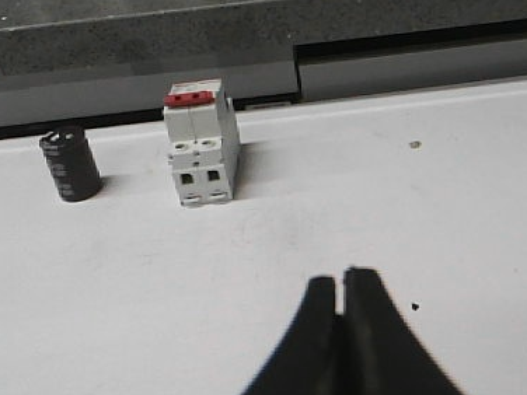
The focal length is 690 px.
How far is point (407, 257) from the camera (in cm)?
39.7
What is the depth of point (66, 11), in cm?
55.1
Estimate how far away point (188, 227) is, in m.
0.444
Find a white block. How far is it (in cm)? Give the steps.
Position in the image: (205, 144)
Edge pixels: (195, 81), (210, 203)
Size in the image = sqrt((210 - 195)^2 + (203 - 81)^2) = 123 px
Physical size ≈ 8.4 cm
Depth = focal length * physical size / size in the image = 690 * 8.4 / 123 = 47.1 cm
